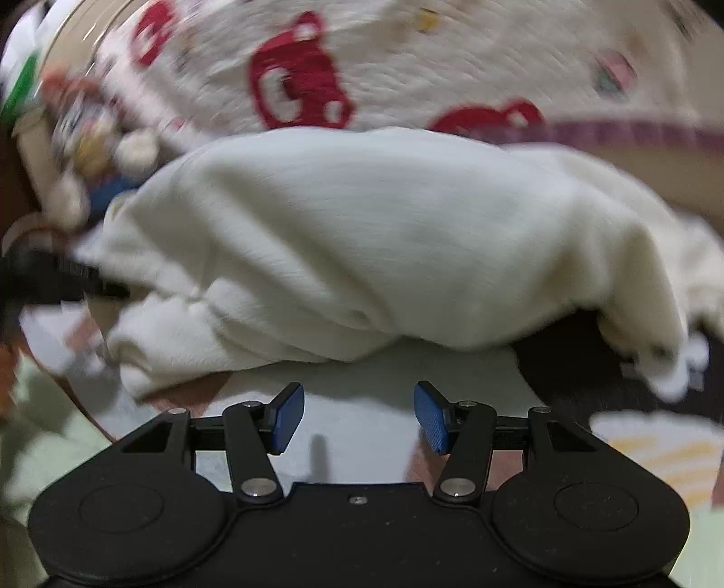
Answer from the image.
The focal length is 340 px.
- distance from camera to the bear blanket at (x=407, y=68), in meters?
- 0.405m
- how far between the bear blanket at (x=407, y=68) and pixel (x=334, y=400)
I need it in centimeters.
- 47.9cm
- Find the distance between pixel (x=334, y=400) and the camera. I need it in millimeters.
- 194mm
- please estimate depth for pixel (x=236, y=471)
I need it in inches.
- 2.4in
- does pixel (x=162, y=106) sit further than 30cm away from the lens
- Yes
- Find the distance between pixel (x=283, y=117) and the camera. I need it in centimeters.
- 53.7cm
